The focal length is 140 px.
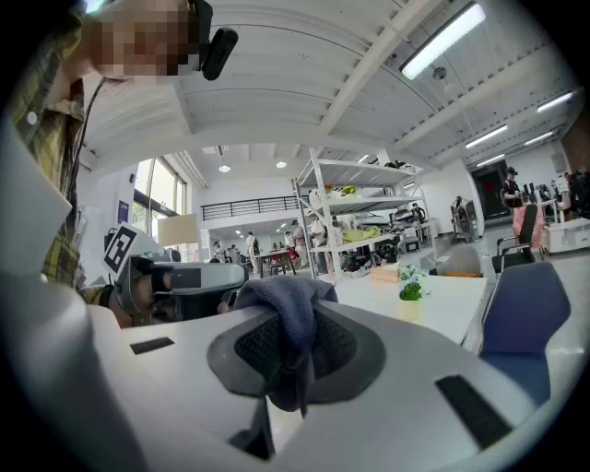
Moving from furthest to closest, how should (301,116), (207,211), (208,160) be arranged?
(207,211)
(208,160)
(301,116)

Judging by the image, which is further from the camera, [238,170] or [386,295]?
[238,170]

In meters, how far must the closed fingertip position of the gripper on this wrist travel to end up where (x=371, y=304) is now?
0.670

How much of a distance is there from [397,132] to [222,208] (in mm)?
7884

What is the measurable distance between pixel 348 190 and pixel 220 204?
287.47 inches

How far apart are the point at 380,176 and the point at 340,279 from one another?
1.660 m

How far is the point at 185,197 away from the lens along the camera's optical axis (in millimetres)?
5479

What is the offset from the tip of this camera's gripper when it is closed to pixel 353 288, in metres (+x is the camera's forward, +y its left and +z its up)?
(0.747, -0.367, -0.328)

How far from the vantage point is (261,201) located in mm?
7521

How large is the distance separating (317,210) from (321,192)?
0.277 metres

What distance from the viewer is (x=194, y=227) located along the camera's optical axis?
2955 millimetres

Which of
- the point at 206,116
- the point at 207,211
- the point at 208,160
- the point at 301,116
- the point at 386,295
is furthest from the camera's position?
the point at 207,211

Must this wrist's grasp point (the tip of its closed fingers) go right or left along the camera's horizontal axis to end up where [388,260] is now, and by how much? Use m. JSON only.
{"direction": "right", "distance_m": 1.066}

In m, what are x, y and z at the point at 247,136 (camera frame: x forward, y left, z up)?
(1.701, 0.738, 1.339)

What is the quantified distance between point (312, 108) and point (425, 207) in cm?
236.5

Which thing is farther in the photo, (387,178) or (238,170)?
(238,170)

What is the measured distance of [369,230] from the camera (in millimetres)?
1407

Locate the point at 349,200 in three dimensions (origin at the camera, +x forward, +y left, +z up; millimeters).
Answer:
(1302, -494, 296)

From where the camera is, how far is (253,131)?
163.2 cm

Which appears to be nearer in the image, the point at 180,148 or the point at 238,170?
the point at 180,148

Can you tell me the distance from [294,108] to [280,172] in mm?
6503

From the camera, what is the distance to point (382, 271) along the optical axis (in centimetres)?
83.3

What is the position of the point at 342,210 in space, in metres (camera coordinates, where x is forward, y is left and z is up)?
(1.794, -0.573, 0.268)

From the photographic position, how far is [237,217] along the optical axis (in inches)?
278.28

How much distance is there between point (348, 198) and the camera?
1.299 metres

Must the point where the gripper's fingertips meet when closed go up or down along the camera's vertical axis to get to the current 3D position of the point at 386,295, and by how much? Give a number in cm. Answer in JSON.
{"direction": "down", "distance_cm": 28.7}

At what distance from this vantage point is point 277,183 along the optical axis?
25.599 feet
